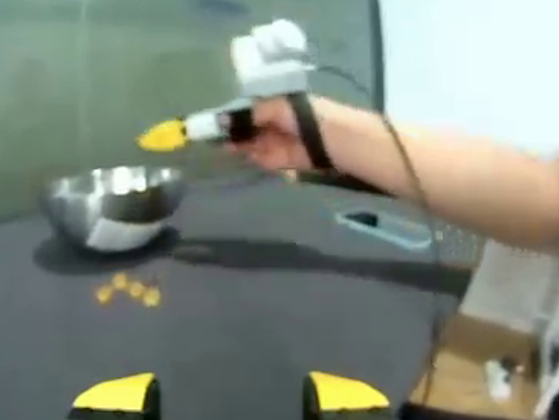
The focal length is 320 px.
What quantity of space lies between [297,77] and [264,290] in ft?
0.683

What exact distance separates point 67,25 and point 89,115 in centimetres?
23.1

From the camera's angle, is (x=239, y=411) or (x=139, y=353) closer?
(x=239, y=411)

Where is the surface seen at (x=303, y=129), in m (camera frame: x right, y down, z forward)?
(0.024, -0.078, 0.307)

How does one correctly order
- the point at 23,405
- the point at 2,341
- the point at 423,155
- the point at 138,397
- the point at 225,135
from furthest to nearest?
the point at 225,135 → the point at 423,155 → the point at 2,341 → the point at 23,405 → the point at 138,397

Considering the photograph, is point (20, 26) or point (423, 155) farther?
point (20, 26)

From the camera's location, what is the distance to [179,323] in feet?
0.790

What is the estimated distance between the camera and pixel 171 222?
50.6 centimetres

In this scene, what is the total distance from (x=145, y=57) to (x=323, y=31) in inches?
29.59

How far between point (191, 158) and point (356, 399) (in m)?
0.838

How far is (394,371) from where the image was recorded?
0.192 meters

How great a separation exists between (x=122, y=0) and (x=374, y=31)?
48.69 inches

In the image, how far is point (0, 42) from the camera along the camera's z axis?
420 millimetres

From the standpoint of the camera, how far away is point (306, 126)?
0.306 m

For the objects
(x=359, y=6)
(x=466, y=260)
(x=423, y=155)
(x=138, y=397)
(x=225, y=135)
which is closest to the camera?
(x=138, y=397)

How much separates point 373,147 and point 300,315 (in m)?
0.165

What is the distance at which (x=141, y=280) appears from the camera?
0.305 m

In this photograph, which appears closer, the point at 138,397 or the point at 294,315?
the point at 138,397

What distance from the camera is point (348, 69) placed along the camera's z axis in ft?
4.285

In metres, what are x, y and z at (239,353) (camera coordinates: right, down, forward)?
(-0.026, 0.100, 0.210)

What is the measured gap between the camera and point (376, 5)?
139.0cm

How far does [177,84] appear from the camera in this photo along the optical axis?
0.776m

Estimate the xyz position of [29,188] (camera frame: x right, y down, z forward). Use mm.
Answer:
(-546, -54, 558)
